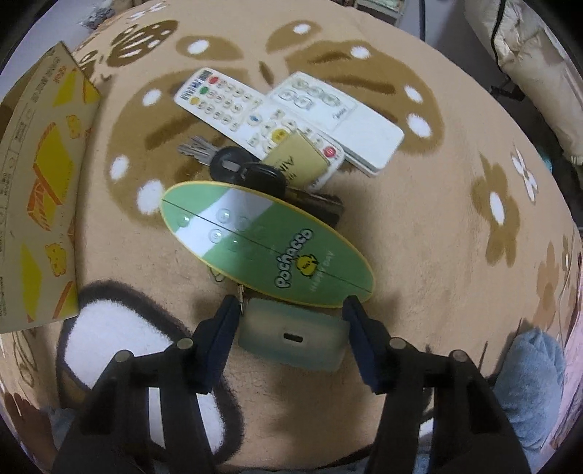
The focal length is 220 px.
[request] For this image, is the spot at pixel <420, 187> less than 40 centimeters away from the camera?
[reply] Yes.
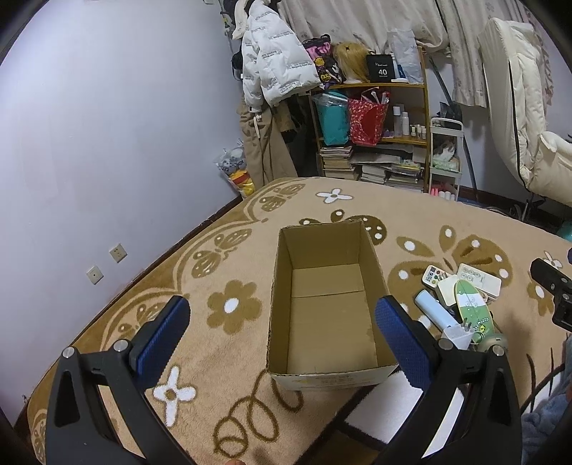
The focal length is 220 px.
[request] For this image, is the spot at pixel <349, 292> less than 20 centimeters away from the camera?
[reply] No.
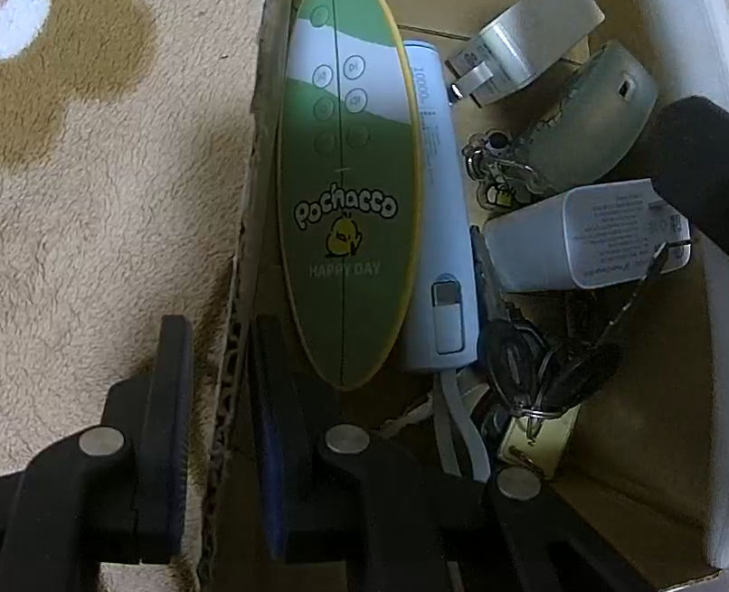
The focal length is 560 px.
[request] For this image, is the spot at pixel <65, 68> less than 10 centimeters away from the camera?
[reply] No.
